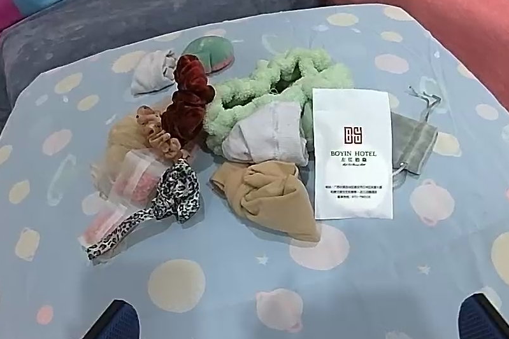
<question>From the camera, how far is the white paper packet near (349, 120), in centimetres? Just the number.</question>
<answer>33.3</answer>
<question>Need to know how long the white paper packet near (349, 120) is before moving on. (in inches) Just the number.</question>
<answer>4.4</answer>
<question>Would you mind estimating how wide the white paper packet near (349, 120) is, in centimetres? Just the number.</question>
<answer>6.5</answer>
